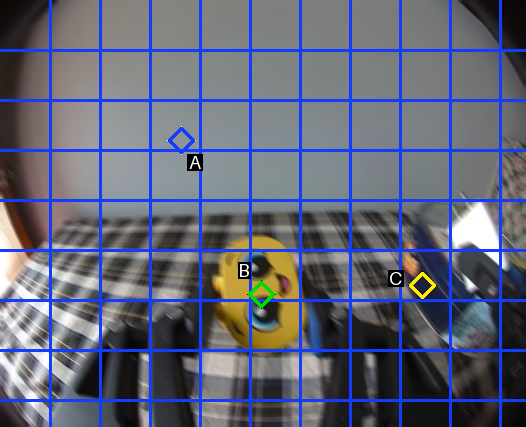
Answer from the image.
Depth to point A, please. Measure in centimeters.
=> Approx. 30.3 cm
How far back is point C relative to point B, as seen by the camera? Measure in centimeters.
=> Approx. 6.6 cm
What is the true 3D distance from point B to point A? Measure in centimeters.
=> Approx. 30.6 cm
